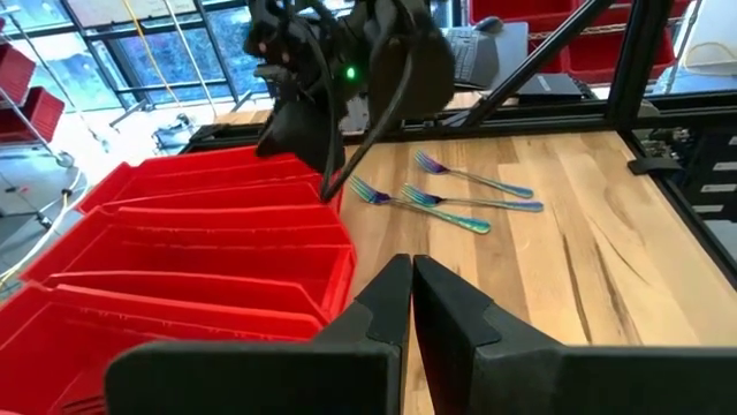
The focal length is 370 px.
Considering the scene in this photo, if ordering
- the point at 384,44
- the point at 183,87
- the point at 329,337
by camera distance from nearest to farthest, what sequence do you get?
the point at 329,337 → the point at 384,44 → the point at 183,87

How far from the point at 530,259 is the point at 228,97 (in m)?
3.764

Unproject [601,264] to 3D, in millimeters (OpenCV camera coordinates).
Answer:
(240, 56, 387)

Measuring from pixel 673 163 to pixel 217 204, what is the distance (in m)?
0.581

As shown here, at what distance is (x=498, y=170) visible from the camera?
54.1 cm

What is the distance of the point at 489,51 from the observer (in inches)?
43.94

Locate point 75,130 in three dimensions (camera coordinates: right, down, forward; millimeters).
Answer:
(-2969, -806, 3692)

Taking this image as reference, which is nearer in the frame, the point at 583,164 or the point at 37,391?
the point at 37,391

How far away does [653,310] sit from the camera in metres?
0.340

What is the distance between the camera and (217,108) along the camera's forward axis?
3.598 m

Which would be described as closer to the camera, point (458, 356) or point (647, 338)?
point (458, 356)

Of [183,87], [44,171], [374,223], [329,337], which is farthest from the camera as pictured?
[183,87]

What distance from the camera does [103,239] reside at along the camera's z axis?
1.394 feet

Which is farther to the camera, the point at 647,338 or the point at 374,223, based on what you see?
the point at 374,223

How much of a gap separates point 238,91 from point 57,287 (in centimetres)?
360.2

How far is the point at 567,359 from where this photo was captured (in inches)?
1.37

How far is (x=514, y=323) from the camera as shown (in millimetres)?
67

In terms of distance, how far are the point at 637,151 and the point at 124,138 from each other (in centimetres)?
409.9

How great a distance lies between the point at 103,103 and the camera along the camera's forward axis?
12.348 ft

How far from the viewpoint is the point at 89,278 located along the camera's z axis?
342mm

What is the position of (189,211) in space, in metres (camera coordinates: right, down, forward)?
(-0.198, 0.000, 0.403)

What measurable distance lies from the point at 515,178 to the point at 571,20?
0.739ft

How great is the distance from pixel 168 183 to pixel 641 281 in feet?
1.875
